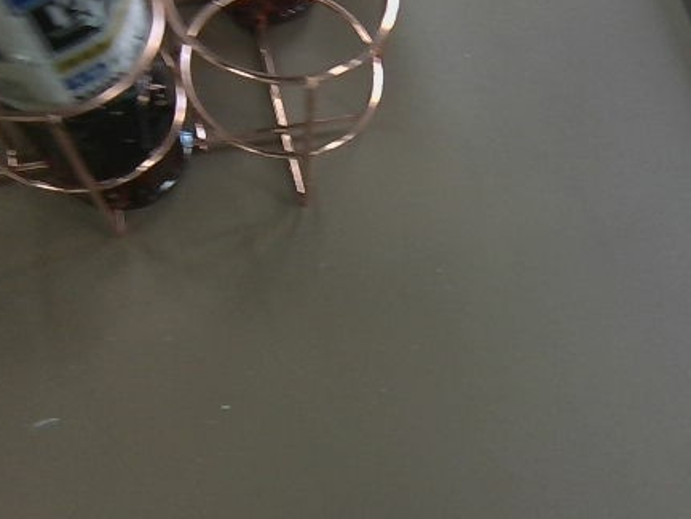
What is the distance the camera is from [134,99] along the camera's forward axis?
28.0 cm

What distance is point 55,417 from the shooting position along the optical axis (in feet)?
1.085

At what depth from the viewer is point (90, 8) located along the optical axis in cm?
22.0

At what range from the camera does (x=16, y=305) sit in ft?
1.131

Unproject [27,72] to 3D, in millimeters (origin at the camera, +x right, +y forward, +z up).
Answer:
(-97, 231, 57)

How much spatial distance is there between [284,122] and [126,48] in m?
0.143

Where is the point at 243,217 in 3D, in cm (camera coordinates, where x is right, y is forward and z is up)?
(-5.0, 36.8, 2.0)

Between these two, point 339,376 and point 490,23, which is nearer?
point 339,376

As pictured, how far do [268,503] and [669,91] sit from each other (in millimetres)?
312

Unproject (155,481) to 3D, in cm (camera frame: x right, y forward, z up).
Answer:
(-8.2, 32.6, -9.6)

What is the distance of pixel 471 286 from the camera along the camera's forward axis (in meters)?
0.368

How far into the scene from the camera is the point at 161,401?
33.7cm

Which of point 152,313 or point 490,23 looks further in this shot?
point 490,23

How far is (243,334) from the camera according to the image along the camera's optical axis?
350mm

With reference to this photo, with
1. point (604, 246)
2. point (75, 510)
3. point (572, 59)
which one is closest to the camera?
point (75, 510)

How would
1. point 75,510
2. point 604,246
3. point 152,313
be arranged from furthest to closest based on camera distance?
point 604,246 > point 152,313 > point 75,510

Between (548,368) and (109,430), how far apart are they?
205 millimetres

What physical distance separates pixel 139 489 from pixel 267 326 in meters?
0.089

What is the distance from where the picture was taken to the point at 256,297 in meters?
0.356

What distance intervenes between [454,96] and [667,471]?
8.63 inches

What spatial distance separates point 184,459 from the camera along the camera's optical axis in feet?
1.082

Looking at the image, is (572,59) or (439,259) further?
(572,59)

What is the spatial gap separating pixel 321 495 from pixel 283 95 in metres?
0.201
